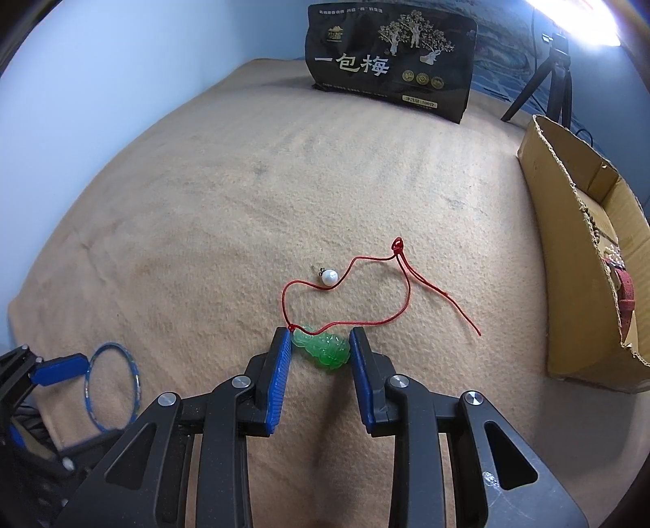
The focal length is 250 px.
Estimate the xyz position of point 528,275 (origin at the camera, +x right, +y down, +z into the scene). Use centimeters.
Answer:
(14.3, 0.3, 12.7)

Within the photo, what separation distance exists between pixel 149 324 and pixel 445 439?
0.188 meters

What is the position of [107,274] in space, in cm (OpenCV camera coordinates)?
(-19.0, 0.4, 16.4)

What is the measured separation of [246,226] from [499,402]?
0.194m

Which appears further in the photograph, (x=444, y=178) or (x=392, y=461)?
(x=444, y=178)

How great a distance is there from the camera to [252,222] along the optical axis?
6.71 inches

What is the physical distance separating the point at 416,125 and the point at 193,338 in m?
0.290

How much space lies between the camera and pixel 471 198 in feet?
0.546

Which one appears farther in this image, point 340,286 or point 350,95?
point 350,95

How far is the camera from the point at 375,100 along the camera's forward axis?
0.895 ft

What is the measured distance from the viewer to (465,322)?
119 mm

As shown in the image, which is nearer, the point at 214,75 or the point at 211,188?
the point at 211,188

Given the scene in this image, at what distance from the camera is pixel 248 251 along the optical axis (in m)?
0.158

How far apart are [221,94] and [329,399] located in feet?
1.588

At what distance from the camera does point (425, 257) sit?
14.3cm

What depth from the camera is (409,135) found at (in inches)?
8.57

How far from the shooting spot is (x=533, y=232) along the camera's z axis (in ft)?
0.475

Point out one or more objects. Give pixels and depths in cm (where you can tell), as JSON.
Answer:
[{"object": "green jade pendant", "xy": [322, 349], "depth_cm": 11.9}, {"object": "black snack bag", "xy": [389, 61], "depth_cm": 22.7}, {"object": "red cord", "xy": [365, 284]}, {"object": "open cardboard box", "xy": [569, 243]}, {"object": "tripod", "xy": [557, 87]}, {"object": "white pearl earring", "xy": [328, 277], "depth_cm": 13.6}]
